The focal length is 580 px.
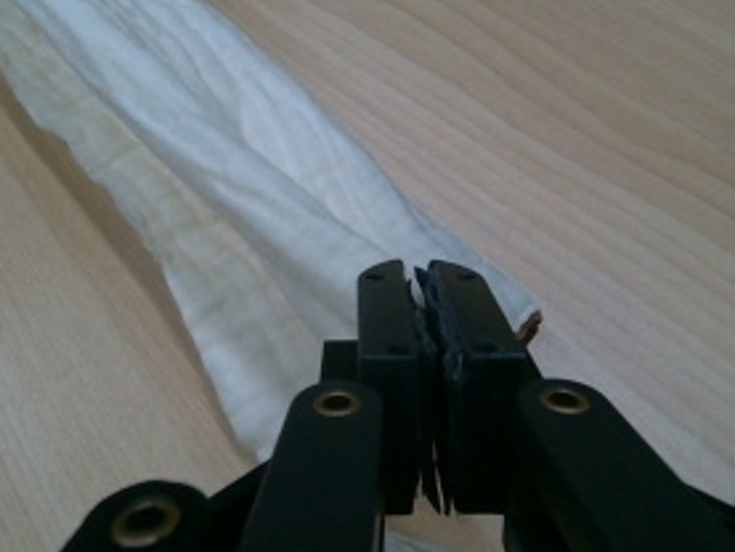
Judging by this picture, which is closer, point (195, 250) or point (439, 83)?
point (195, 250)

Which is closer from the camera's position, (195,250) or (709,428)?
(709,428)

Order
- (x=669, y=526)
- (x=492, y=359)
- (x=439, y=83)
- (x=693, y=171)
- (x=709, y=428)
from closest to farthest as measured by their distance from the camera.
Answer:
(x=669, y=526), (x=492, y=359), (x=709, y=428), (x=693, y=171), (x=439, y=83)

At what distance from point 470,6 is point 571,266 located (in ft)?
0.396

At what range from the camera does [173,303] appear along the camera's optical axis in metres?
0.163

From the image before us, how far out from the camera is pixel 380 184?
0.187 metres

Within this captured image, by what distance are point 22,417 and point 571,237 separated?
0.517 ft

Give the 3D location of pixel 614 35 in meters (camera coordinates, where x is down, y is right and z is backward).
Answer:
(-0.089, 0.092, -0.212)

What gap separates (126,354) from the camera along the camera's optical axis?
0.513 ft

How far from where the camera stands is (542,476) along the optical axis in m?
0.068

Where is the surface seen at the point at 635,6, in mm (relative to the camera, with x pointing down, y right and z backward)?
(-104, 103, -220)

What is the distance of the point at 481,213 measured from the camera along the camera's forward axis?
174 mm

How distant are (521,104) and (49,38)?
179 millimetres

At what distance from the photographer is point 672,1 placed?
8.65 inches

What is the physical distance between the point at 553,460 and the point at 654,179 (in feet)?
0.462

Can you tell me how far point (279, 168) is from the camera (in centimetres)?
19.6

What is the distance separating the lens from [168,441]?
0.144 meters
